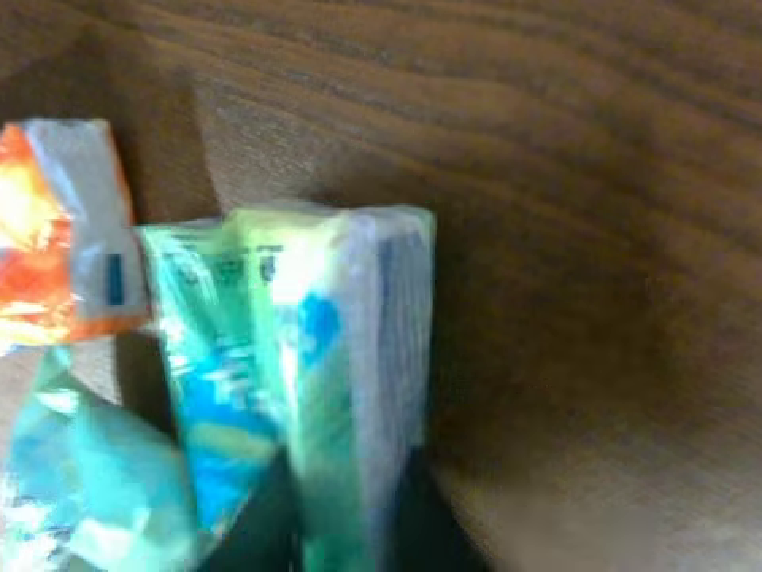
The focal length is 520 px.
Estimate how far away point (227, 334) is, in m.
0.09
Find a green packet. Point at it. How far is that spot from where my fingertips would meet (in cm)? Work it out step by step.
Where the fingertips would meet: pixel (343, 473), depth ≈ 9.5 cm
Green packet: pixel (294, 283), depth ≈ 7.3 cm
Ahead = object depth − fingertip depth = 7.3 − 9.5 = -2.2 cm
Right of the fingertips ≈ -0.7 cm
Down from the fingertips ≈ -3.5 cm
Total distance = √(ahead² + right² + down²) = √((-2.2)² + (-0.7)² + (-3.5)²) = 4.2 cm
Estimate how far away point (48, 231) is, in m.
0.12
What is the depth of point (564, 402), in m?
0.09
